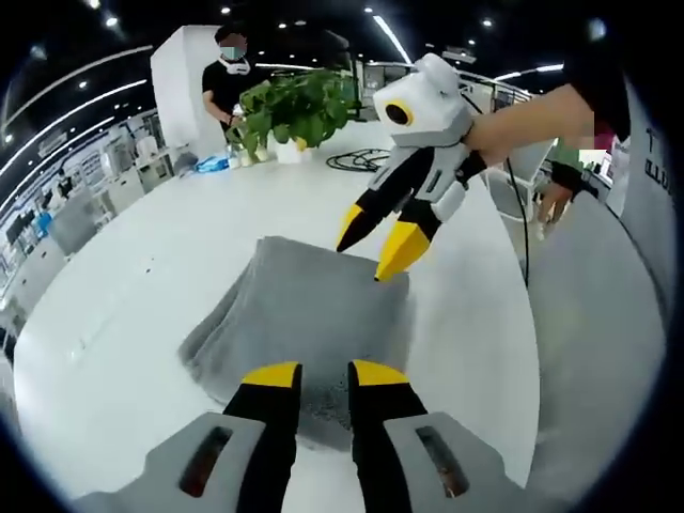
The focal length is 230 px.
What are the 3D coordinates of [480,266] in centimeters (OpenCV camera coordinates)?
(20.9, 0.8, 27.9)

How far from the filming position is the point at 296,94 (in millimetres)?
478

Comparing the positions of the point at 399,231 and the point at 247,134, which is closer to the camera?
the point at 399,231

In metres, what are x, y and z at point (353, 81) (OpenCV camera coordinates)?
(0.151, -1.526, 1.486)

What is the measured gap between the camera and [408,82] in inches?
5.38

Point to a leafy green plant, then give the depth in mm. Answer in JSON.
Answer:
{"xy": [294, 107], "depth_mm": 503}

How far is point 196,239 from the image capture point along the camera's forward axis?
1.210 feet

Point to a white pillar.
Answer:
(182,86)

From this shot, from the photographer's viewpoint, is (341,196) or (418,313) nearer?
(418,313)

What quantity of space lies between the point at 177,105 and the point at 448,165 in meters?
3.63

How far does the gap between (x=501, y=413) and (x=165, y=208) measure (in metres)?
0.81

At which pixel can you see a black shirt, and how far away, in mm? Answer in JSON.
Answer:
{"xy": [227, 80], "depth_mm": 1010}

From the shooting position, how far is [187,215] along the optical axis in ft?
1.49

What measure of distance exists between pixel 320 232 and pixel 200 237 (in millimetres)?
231

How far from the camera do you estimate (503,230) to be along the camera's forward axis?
0.35m

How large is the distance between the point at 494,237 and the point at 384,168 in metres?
0.26

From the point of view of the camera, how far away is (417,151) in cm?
19.4

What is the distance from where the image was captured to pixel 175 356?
0.19 m

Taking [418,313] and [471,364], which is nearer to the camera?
[471,364]

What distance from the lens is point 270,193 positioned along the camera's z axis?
0.49 meters
